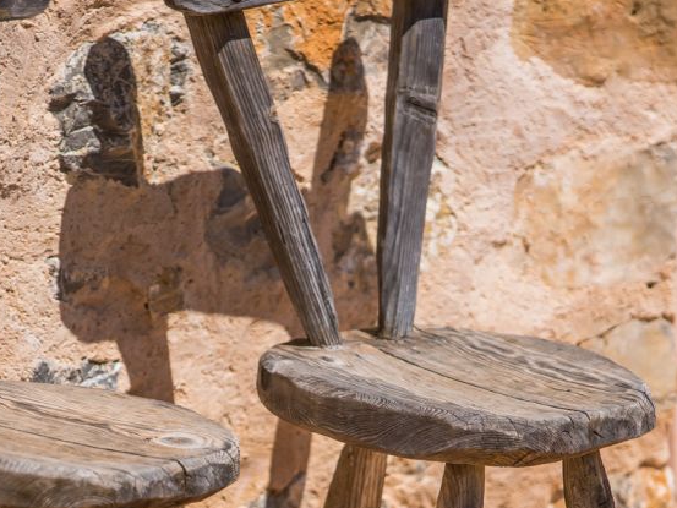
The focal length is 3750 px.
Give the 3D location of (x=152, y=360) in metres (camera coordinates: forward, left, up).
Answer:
(5.57, 0.28, -0.16)

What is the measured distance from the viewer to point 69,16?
207 inches

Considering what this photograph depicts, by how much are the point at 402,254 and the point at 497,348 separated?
0.68 feet

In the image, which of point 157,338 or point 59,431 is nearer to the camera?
point 59,431

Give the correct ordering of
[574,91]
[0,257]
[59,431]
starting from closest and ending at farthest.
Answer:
[59,431] < [0,257] < [574,91]

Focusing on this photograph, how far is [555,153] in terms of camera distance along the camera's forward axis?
6.22 metres

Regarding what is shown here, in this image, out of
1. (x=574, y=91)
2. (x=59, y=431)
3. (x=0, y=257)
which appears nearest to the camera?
(x=59, y=431)

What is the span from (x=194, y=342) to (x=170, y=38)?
0.49m

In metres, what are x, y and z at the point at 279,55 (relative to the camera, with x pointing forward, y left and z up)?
(5.65, 0.09, 0.30)

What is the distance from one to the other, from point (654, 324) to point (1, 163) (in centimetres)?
174

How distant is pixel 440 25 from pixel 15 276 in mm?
723

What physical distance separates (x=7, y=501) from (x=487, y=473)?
2.36 m

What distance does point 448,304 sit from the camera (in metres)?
6.10

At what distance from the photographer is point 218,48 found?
198 inches

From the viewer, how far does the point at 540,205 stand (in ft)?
20.5

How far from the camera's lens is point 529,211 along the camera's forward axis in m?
6.23

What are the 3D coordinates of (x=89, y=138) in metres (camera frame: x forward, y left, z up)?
(5.34, 0.35, 0.16)

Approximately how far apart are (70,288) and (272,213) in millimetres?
373

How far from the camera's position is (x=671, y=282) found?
6602mm

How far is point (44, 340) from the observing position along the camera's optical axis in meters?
5.35

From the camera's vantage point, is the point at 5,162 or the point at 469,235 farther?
the point at 469,235

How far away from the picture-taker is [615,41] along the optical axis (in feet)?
20.6

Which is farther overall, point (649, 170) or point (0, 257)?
point (649, 170)
